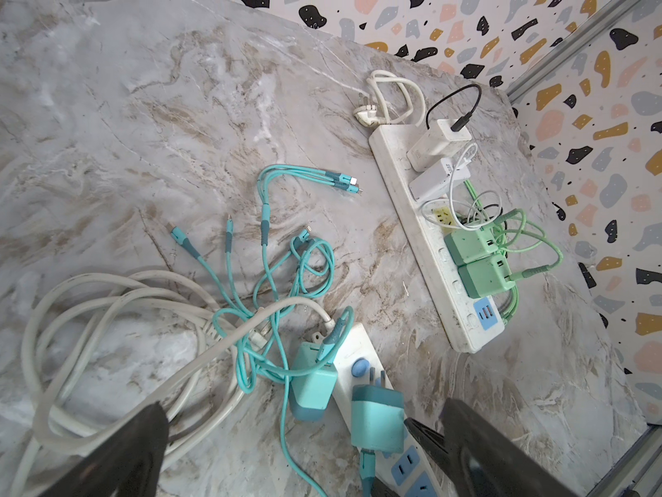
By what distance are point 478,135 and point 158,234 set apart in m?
0.599

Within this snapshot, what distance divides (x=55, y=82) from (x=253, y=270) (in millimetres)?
237

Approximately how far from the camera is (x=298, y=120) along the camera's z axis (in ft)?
1.194

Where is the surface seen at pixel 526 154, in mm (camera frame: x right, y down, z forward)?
(429, -193, 666)

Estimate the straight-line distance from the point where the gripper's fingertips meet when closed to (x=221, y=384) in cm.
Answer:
16.7

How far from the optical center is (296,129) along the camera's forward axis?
357 millimetres

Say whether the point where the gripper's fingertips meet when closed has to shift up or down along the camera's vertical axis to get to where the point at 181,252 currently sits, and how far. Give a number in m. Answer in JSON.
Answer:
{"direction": "up", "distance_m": 0.050}

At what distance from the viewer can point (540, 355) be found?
461 millimetres

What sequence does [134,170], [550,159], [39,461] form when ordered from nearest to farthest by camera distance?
[39,461] → [134,170] → [550,159]

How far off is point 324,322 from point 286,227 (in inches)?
4.10

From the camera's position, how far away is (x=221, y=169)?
0.944 feet

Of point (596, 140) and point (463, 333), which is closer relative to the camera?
point (463, 333)

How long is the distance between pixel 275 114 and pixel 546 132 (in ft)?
2.251

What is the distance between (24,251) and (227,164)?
18.0cm

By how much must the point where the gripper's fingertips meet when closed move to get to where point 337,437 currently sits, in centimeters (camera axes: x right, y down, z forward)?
(1.4, 11.5, 16.8)

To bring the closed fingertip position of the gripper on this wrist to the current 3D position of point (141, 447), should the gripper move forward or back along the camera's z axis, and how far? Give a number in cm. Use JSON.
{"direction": "back", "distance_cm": 2.0}

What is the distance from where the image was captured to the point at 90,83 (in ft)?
0.813

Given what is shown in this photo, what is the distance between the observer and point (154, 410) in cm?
8.1

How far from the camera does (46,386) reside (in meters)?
0.172

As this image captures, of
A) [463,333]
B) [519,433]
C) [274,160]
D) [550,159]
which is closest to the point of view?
[274,160]

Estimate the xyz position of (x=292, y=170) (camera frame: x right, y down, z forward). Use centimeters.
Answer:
(-4.8, -8.5, 32.8)

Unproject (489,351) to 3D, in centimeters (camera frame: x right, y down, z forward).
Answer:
(21.9, 13.5, 40.6)

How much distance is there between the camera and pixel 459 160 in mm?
344

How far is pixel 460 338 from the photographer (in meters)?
0.355

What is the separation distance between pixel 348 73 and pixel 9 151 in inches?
16.32

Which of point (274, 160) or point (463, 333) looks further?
point (463, 333)

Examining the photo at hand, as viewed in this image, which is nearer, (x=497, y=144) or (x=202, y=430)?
(x=202, y=430)
